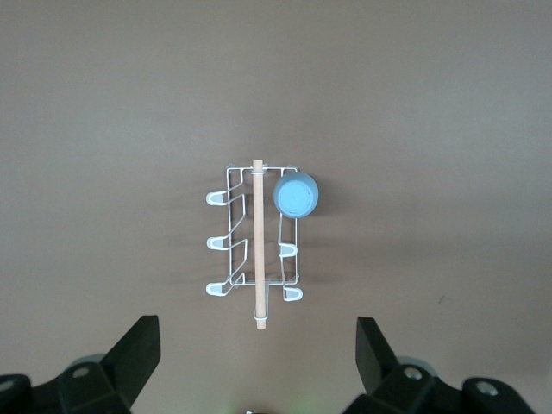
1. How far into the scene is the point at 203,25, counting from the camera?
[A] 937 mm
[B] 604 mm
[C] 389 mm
B
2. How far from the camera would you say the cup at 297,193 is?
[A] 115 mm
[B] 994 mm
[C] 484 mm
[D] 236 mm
C
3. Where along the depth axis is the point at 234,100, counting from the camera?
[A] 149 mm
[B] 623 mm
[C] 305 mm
B
